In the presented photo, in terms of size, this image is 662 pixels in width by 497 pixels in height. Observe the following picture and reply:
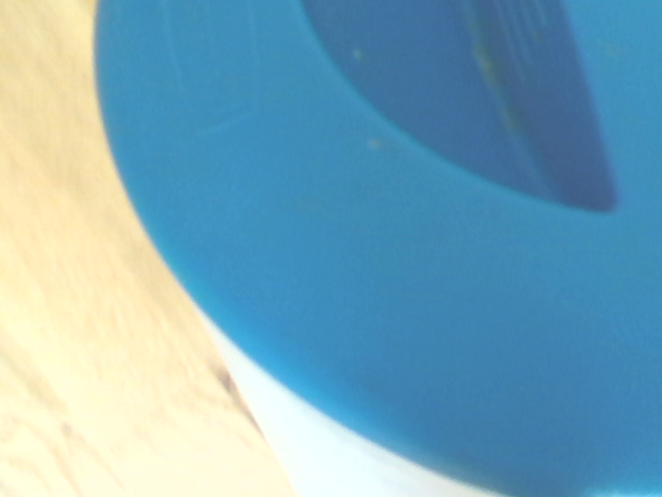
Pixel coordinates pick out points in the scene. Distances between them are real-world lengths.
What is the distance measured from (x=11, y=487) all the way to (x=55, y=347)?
0.063m

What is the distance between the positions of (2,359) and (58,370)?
22 millimetres

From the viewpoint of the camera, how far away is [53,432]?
39.6 centimetres

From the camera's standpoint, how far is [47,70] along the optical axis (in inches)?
14.05

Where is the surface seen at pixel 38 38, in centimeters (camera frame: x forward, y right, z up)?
(35.3, -11.1, 8.0)

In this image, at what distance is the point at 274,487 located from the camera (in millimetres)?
426

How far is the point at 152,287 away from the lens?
0.390 metres

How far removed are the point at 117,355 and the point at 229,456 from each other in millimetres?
70

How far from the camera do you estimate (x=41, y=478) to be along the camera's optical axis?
1.310ft

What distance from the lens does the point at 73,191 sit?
1.220 feet

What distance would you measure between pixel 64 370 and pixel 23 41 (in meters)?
0.135

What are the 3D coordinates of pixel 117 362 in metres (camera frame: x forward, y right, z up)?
(0.395, -0.090, -0.048)

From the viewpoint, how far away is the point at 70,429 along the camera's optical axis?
398 mm

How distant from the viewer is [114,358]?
0.395 metres
